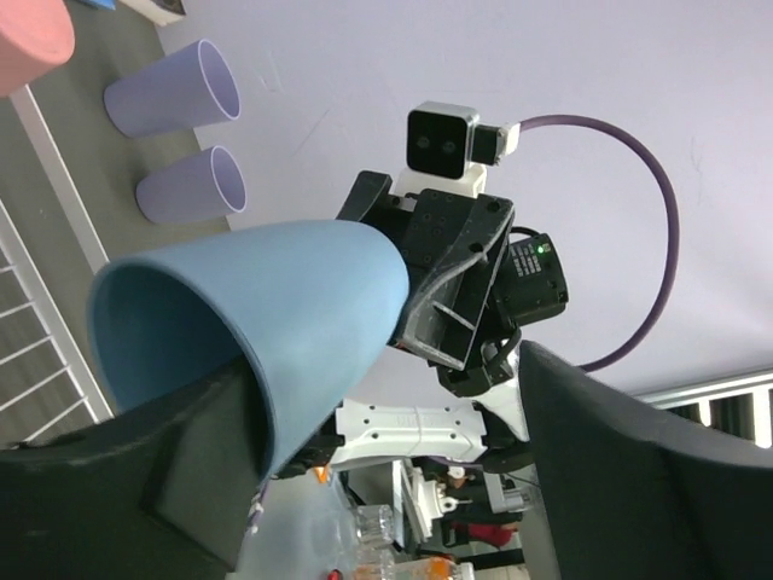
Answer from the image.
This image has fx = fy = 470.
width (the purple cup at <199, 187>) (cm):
7
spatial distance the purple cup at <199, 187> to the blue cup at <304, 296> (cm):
43
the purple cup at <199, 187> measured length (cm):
12
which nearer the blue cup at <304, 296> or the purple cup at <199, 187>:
blue cup
